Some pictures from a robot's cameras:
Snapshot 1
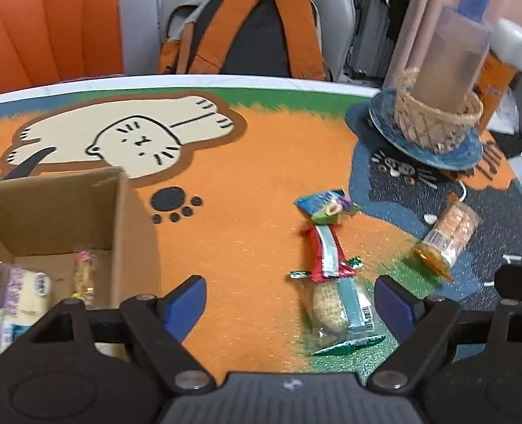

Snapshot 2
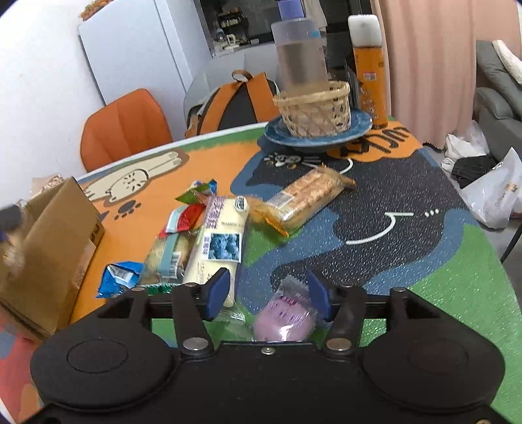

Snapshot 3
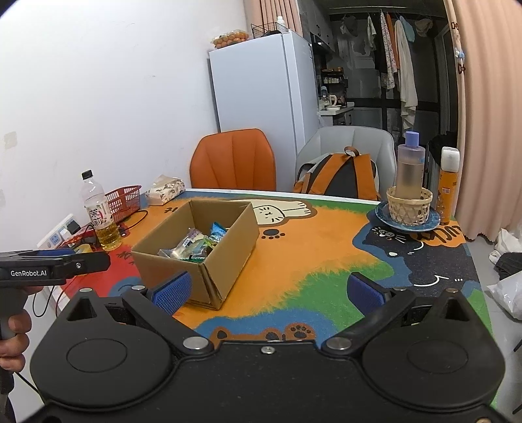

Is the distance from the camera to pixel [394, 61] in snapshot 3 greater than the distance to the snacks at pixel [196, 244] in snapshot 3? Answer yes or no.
yes
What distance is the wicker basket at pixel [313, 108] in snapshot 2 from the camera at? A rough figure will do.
Looks like 284 mm.
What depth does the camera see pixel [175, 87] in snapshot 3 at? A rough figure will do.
Looks like 1107 mm.
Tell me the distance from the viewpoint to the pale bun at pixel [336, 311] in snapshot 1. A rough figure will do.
Its depth is about 249 mm.
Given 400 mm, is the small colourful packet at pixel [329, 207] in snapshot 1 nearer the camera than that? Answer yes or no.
yes
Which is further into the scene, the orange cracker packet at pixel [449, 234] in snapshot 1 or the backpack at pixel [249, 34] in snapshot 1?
Probably the backpack.
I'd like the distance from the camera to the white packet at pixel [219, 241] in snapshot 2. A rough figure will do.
That's 201 mm.
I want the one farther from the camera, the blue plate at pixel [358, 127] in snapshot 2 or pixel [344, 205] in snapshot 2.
The farther one is the blue plate at pixel [358, 127] in snapshot 2.
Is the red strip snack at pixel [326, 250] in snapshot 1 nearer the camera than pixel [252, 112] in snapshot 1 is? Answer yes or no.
yes
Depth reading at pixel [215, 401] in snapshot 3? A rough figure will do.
Roughly 37 mm.
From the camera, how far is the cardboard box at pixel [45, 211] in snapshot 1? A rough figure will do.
232 mm, roughly.
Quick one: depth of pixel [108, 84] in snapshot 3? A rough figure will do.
That's 763 mm.
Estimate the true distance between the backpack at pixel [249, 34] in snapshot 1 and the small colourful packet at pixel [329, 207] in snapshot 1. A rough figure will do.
Around 499 mm, point to point.
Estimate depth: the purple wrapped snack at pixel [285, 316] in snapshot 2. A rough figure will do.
It's 119 mm away.
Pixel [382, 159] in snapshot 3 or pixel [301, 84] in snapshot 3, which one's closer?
Pixel [382, 159] in snapshot 3, by the look of it.
